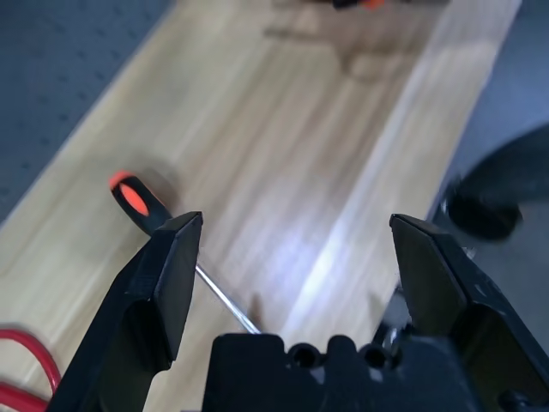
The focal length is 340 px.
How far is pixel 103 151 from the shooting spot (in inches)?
10.91

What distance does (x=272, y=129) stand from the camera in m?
0.263

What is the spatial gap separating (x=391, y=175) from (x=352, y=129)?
0.046 m

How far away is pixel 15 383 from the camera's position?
225mm

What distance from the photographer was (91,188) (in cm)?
26.7

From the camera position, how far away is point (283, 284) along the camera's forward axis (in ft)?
0.732

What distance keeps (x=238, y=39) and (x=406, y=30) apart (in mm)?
142

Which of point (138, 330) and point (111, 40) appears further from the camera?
point (111, 40)

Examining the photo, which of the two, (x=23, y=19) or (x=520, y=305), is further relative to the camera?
(x=520, y=305)

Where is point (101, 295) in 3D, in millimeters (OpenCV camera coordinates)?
(-121, 65, 237)

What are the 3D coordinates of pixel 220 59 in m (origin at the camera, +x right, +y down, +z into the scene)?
(-0.046, -0.125, 0.293)

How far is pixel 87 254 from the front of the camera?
0.817ft

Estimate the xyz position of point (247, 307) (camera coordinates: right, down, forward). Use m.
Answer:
(-0.017, 0.068, 0.221)

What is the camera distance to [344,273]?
8.66 inches

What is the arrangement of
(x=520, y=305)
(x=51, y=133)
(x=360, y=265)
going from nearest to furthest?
(x=360, y=265)
(x=51, y=133)
(x=520, y=305)

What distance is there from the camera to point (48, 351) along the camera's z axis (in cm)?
22.9

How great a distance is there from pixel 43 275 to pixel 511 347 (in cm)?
28.4

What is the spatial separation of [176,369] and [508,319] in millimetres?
200

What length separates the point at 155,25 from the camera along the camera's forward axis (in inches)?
12.28

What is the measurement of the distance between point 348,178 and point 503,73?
0.940 meters

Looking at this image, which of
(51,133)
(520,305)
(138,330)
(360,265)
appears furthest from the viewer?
(520,305)

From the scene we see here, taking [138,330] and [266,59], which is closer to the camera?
[138,330]

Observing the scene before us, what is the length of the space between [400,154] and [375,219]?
0.052 metres
